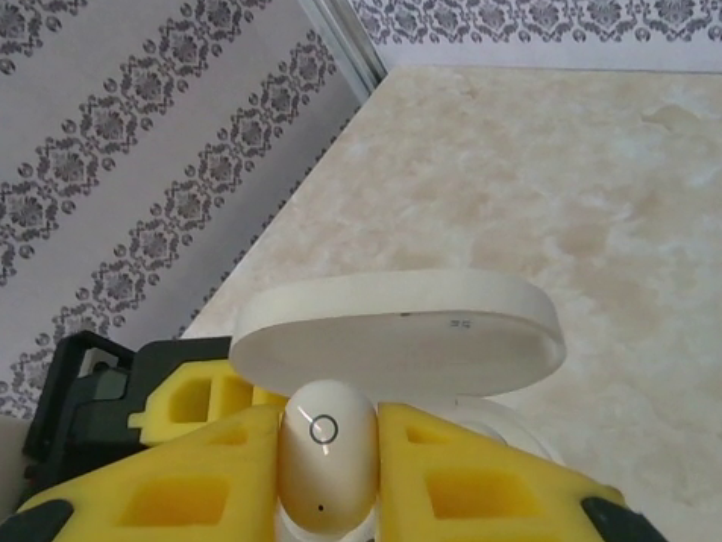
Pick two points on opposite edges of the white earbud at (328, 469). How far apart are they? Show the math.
Actual span ≈ 2.1 cm
Opposite edges: (326, 533), (331, 382)
Span in the image = √((331 − 326)² + (533 − 382)²) = 151 px
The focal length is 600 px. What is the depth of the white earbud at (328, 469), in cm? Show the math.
Distance from the camera = focal length × actual span ÷ span in the image = 600 × 2.1 ÷ 151 = 8.3 cm
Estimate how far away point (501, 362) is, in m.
0.105
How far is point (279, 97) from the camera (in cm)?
76.2
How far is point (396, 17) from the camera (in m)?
0.728
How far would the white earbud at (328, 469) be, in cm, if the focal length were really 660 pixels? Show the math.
Distance from the camera = focal length × actual span ÷ span in the image = 660 × 2.1 ÷ 151 = 9.2 cm
